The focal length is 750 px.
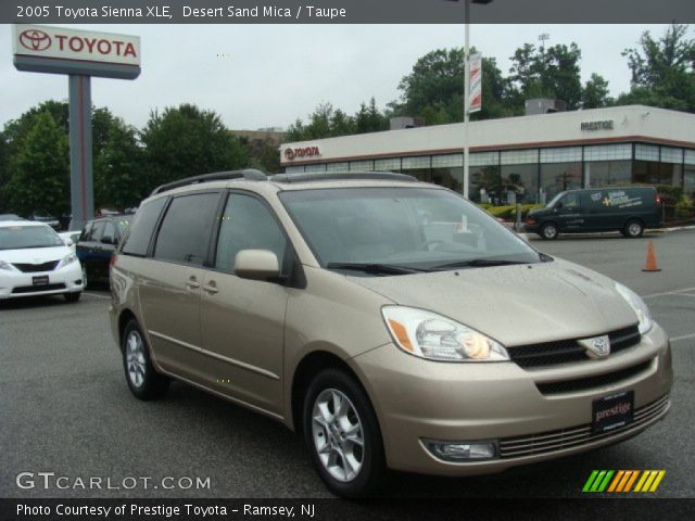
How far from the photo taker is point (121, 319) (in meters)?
6.55

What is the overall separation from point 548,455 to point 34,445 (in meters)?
3.41

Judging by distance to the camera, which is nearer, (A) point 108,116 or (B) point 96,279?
(B) point 96,279

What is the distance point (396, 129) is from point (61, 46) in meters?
22.9

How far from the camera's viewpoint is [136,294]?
6.13 meters

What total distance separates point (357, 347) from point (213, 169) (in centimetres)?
4976

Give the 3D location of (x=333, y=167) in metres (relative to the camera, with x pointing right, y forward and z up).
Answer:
(-0.95, 52.56, 6.51)

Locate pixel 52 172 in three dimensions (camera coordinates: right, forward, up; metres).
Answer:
(-21.01, 53.41, 6.31)

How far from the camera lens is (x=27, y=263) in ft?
43.1

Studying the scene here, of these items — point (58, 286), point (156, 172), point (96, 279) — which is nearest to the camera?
point (58, 286)

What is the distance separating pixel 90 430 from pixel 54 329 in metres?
5.48

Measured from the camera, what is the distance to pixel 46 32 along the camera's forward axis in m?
33.3

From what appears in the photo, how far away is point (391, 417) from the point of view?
3557 mm

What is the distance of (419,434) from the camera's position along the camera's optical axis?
11.4 ft

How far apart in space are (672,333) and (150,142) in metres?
45.5

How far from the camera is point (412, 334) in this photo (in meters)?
3.62

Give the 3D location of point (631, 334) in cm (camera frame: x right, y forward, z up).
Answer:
(150, 396, -39)

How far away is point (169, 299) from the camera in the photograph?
5.55 meters

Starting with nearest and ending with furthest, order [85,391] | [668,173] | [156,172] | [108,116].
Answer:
[85,391] → [668,173] → [156,172] → [108,116]

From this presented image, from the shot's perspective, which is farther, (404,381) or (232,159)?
(232,159)

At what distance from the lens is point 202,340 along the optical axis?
512 centimetres

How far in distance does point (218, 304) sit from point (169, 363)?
1017mm

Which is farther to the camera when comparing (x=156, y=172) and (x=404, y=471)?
(x=156, y=172)
